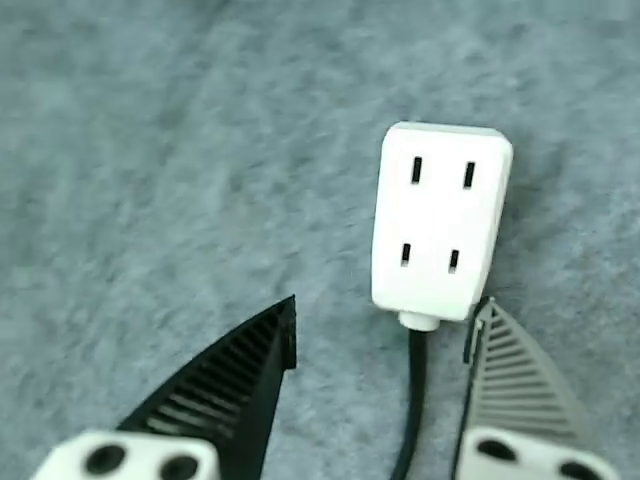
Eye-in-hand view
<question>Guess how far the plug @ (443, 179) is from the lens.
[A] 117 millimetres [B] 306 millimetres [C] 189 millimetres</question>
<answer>A</answer>
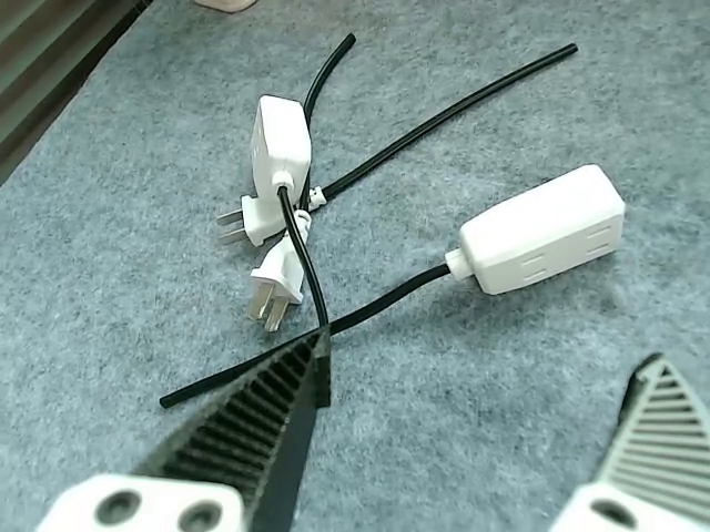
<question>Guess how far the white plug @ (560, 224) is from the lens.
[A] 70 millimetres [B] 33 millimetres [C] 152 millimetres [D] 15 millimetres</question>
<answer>C</answer>
